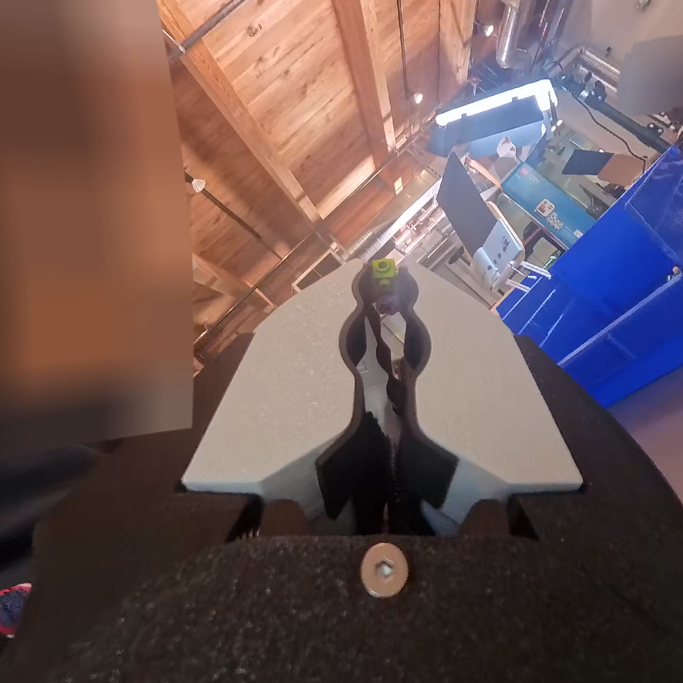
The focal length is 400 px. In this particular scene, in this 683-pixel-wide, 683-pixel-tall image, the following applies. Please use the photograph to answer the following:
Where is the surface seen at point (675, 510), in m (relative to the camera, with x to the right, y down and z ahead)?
(0.051, 0.025, 0.058)

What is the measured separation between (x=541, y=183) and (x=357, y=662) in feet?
3.033

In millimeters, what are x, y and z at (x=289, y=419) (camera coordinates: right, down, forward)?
(-9, 14, 78)

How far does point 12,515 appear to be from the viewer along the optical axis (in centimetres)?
20.1

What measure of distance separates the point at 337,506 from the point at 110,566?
35 millimetres

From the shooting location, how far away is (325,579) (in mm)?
54

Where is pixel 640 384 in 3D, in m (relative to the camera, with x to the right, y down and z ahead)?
(0.216, 0.030, 0.266)

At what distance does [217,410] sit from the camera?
8.1 centimetres

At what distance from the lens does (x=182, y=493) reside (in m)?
0.069

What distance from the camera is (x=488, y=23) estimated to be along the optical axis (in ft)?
13.267

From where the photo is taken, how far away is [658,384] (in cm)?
25.4

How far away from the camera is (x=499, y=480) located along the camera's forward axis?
65 mm

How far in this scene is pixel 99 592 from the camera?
0.060m

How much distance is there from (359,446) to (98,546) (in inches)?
1.58

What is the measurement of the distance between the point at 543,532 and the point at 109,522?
63 mm

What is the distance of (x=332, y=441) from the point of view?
0.073 metres
